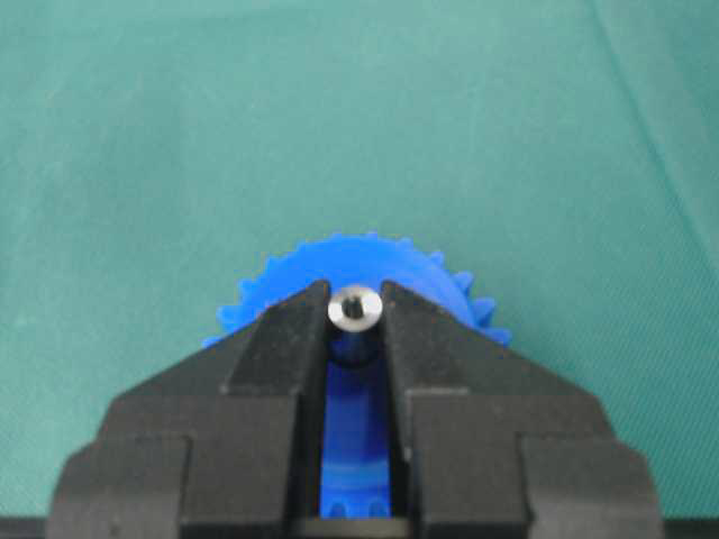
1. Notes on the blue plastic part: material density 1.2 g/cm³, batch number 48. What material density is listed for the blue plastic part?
1.2 g/cm³
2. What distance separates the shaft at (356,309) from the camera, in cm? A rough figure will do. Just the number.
14
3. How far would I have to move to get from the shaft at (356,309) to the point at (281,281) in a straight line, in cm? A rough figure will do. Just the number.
4
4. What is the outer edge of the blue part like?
It is lined with small teeth.
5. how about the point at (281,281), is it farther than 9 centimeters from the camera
Yes
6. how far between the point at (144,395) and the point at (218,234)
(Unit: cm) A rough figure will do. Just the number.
15
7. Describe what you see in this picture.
Two dark gripper fingers reach in from the bottom of the view and meet around a small silvery shaft. Behind them is a bright blue plastic part with teeth around its edge. A plain green cloth fills the background.
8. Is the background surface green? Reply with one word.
Yes
